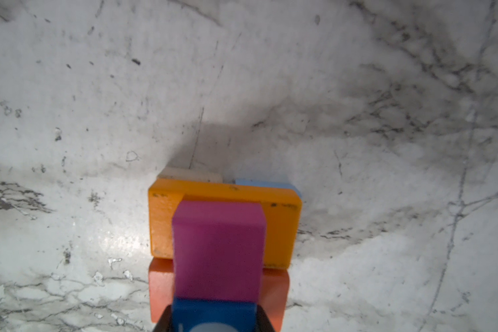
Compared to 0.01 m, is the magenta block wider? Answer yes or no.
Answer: Yes
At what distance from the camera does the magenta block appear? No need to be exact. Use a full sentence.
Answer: From where the picture was taken, the magenta block is about 0.07 m away.
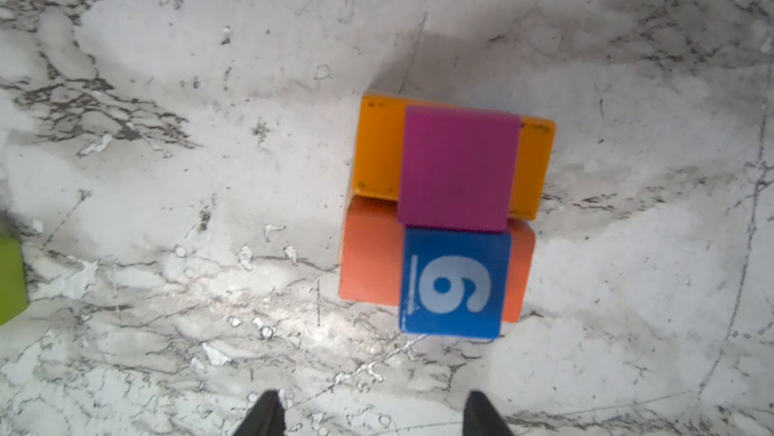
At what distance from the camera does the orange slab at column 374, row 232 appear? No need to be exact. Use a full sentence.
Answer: From where the picture was taken, the orange slab at column 374, row 232 is about 0.13 m away.
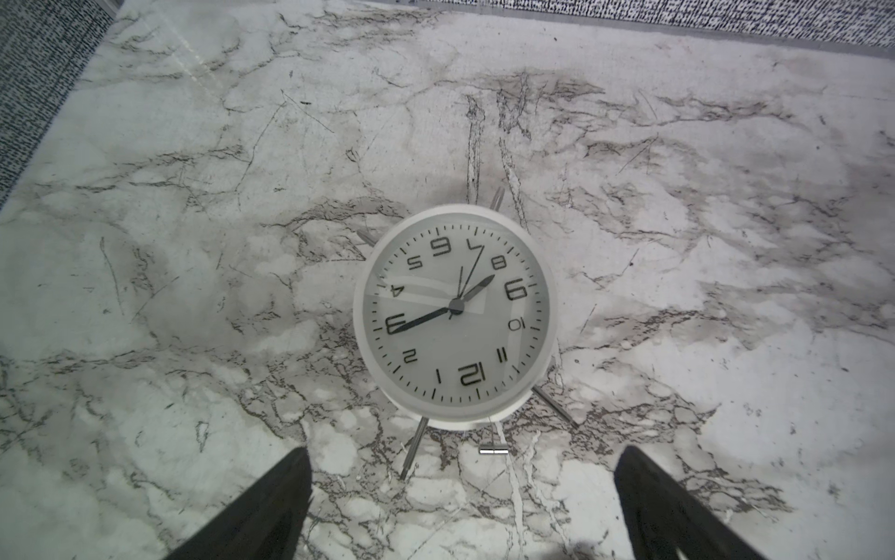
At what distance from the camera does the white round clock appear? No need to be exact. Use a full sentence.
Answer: From where the picture was taken, the white round clock is about 0.16 m away.
